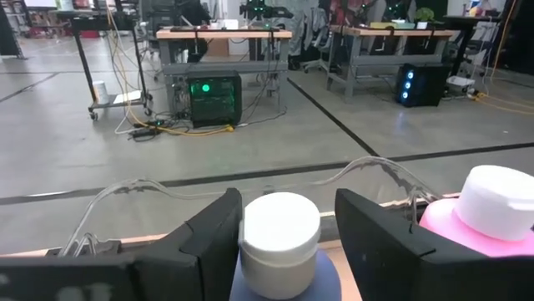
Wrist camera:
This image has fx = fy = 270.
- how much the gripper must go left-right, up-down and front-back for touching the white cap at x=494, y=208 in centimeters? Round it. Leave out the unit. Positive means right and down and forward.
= [8, 0, 0]
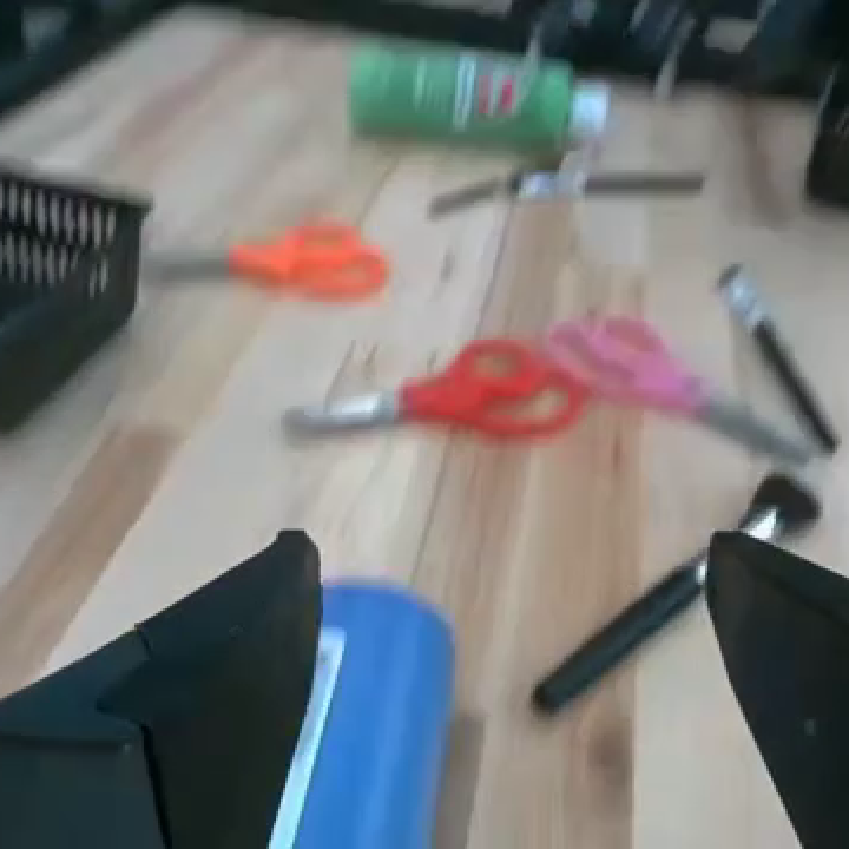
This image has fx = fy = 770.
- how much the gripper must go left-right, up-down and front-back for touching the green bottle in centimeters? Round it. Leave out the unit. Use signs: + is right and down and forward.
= [-1, -9, 42]
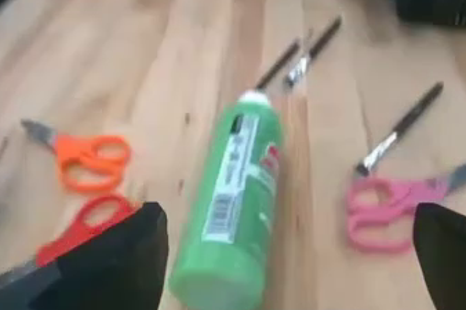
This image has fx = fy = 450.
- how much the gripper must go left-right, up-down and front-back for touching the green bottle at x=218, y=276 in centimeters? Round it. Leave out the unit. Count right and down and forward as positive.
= [-3, 8, 8]
